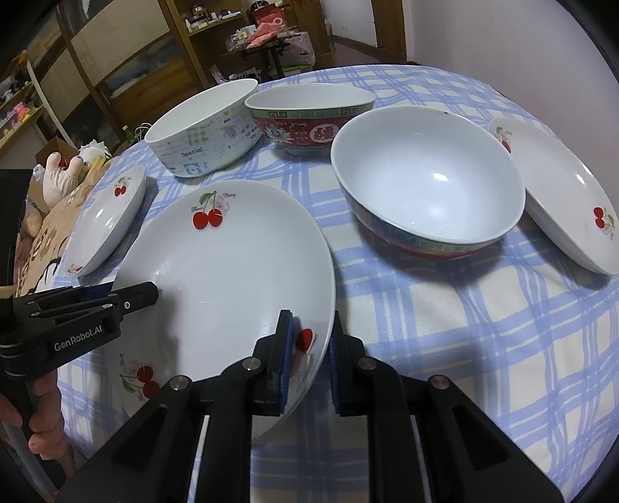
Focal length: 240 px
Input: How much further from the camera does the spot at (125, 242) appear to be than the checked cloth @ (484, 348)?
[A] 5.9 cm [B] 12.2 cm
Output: B
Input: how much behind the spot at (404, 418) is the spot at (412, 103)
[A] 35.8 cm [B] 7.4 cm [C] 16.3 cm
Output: C
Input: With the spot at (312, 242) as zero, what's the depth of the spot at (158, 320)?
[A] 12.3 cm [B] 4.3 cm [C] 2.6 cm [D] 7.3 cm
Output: C
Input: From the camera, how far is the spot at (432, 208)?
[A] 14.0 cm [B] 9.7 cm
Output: A
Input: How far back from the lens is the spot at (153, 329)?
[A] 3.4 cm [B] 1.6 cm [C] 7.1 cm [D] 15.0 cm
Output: D
